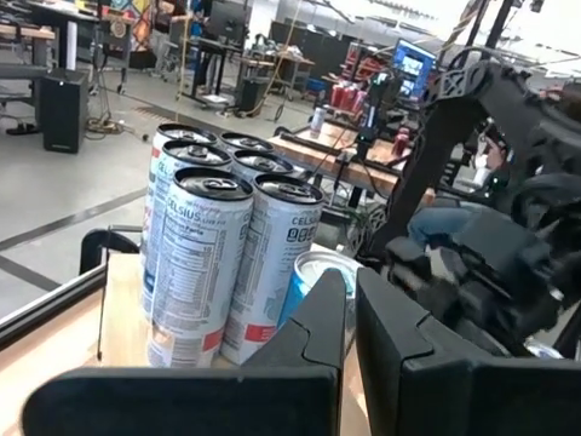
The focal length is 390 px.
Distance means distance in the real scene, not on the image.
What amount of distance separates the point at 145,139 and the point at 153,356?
4.35 m

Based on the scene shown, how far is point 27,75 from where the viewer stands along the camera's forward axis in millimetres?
3428

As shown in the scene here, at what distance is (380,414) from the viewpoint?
0.07m

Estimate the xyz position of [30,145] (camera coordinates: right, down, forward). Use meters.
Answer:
(-2.204, -0.613, 3.425)

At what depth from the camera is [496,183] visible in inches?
69.19

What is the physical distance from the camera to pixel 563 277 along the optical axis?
26.6 cm

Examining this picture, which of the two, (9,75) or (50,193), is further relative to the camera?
(9,75)

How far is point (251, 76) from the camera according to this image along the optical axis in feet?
17.64

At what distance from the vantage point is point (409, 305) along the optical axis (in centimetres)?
7.8

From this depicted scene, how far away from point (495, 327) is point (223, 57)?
5.80m

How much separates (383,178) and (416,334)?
1.64 metres

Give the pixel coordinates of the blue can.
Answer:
(310, 277)

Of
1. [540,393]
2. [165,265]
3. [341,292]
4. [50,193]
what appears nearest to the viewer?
[540,393]

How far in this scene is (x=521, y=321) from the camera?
0.26 meters

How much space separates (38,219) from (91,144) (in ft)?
5.23

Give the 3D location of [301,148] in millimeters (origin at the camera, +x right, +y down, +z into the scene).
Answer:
(56, -326, 1843)

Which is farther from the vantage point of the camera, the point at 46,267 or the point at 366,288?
the point at 46,267

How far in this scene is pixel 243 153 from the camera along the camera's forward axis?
1.162ft
